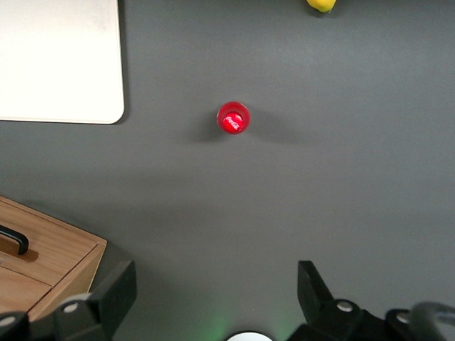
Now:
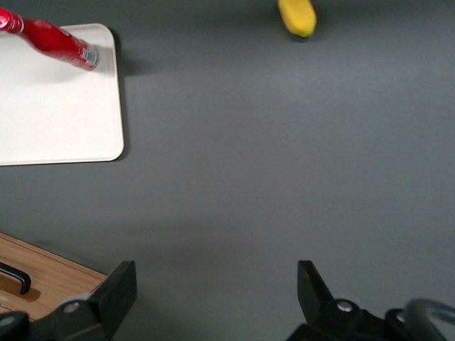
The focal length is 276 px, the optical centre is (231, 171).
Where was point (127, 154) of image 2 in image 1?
[127, 117]
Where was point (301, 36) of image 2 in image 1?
[319, 10]
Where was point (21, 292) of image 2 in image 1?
[19, 253]
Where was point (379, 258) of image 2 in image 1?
[363, 234]
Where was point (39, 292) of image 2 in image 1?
[37, 253]
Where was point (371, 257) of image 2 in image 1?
[356, 232]
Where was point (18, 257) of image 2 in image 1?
[10, 217]
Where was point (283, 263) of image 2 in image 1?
[276, 234]
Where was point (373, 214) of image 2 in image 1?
[363, 194]
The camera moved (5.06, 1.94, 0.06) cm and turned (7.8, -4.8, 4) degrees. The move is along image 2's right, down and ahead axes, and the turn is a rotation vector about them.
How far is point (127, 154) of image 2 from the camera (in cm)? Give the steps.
Match in image 1: (127, 117)
Lens distortion: small
With the camera's turn undone = (127, 117) rotated by (-7.8, 4.8, -4) degrees = (152, 162)
Parallax in x = 152 - 127 = 25 px
Pixels from centre = 152 - 231 = -79 px
Depth = (focal length * move right - pixels from centre * move ahead) / parallax = (276 * 5.06 - (-79) * 0.06) / 25 = (1396.56 - (-4.74)) / 25 = 1401.3 / 25 = 56.1 cm
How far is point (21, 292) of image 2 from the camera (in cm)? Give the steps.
Match in image 1: (19, 253)
Lens distortion: small
With the camera's turn undone = (19, 253) rotated by (-7.8, 4.8, -4) degrees = (51, 304)
Parallax in x = 51 - 21 = 30 px
Pixels from centre = 51 - 231 = -180 px
Depth = (focal length * move right - pixels from centre * move ahead) / parallax = (276 * 5.06 - (-180) * 0.06) / 30 = (1396.56 - (-10.8)) / 30 = 1407.36 / 30 = 46.9 cm
